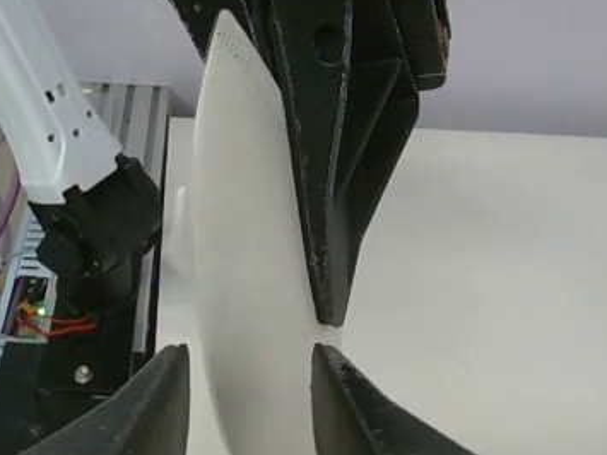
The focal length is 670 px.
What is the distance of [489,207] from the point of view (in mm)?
728

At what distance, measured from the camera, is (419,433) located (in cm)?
9.2

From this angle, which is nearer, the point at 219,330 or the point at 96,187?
the point at 219,330

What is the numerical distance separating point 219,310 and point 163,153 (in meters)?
0.594

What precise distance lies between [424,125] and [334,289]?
70.2 cm

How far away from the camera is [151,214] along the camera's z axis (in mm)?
507

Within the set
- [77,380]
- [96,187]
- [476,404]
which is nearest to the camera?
[96,187]

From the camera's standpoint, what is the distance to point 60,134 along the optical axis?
1.449 feet

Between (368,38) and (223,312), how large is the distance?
0.091 metres

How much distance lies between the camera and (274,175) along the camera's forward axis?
0.561ft

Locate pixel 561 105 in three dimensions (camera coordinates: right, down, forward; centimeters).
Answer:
(31.4, -14.8, 85.4)

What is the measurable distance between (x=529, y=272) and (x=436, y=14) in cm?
51.8

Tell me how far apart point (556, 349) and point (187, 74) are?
496mm

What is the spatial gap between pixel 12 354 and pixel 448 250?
1.372ft

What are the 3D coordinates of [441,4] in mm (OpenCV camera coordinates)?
(40, -65, 204)

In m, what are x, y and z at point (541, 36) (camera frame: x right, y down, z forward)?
(0.265, -0.212, 0.786)

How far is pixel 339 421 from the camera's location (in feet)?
0.352

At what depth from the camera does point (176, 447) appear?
12.6cm

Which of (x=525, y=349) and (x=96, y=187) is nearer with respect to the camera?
(x=96, y=187)

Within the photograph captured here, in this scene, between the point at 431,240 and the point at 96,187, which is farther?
the point at 431,240

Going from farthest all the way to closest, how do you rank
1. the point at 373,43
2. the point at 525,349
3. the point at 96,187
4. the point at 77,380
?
1. the point at 525,349
2. the point at 77,380
3. the point at 96,187
4. the point at 373,43

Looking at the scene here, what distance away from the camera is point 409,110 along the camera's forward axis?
0.719 ft

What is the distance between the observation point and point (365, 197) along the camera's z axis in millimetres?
213
